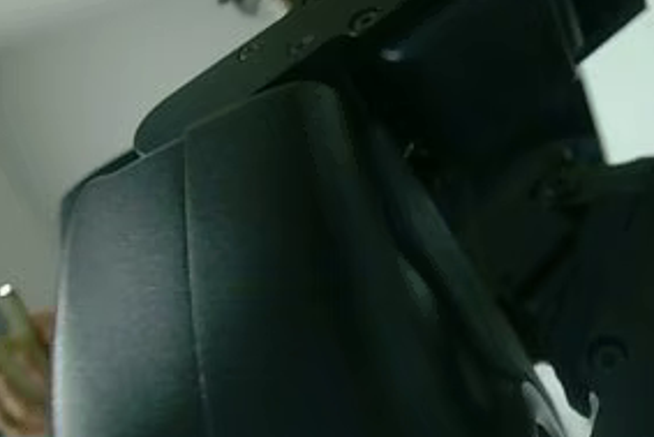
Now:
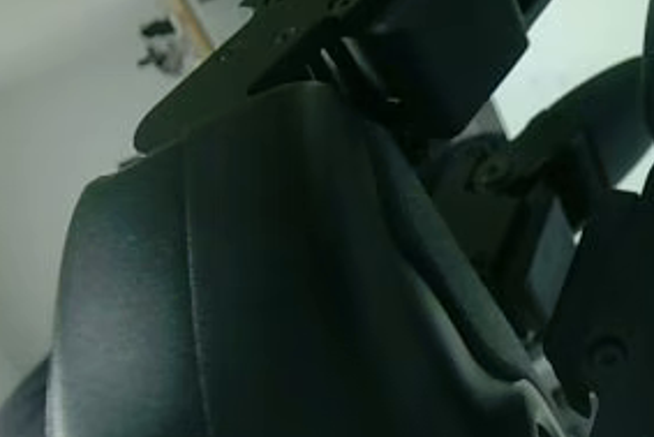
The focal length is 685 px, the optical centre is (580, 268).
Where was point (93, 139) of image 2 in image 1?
[170, 71]
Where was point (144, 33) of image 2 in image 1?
out of view
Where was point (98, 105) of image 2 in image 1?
[177, 37]
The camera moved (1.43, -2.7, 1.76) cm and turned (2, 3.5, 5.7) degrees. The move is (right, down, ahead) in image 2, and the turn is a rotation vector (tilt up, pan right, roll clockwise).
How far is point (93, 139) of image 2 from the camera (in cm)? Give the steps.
Match in image 1: (170, 71)
Lens distortion: small
Corrected for the turn = (170, 71) rotated by (-2, -3.5, -5.7) degrees = (98, 134)
Disparity in x = 98 - 93 = 5 px, too small to triangulate
Depth ~ 306.7 cm
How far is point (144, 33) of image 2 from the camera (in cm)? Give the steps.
Match in image 1: out of view, so can't triangulate
Depth ~ 294.3 cm
